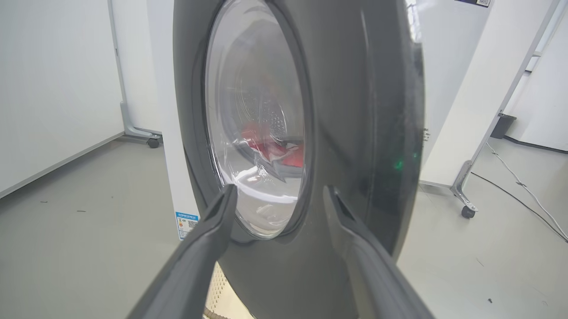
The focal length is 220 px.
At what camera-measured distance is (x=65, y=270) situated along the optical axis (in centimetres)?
50.6

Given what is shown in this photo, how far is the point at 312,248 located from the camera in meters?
0.145

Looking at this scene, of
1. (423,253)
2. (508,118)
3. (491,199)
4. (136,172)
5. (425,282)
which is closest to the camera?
(425,282)

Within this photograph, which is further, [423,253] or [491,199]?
[491,199]

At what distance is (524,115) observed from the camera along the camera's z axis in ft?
6.850

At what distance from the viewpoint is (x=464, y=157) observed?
3.128ft

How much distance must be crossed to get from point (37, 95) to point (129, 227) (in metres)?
0.558

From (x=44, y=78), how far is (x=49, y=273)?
24.89 inches

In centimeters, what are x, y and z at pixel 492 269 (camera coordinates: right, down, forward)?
(69.4, 36.9, 68.7)

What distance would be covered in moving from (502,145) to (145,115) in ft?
9.621

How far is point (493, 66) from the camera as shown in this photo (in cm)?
76.8

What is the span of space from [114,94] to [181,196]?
0.735 meters

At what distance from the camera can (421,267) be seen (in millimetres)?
661

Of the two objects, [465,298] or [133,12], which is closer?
[465,298]

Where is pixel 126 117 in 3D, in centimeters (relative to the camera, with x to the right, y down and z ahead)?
(-72.7, -18.5, 100.3)

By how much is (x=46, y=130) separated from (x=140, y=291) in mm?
698

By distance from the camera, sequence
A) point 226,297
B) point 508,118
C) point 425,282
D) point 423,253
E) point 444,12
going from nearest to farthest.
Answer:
point 444,12 → point 226,297 → point 425,282 → point 423,253 → point 508,118

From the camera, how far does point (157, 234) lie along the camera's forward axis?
643 mm

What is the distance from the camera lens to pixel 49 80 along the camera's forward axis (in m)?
0.710

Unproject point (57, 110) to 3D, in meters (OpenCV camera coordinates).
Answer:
(-0.817, -0.171, 0.759)

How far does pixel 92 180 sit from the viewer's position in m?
0.832

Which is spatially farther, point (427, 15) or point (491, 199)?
point (491, 199)

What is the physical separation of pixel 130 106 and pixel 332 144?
1165 mm
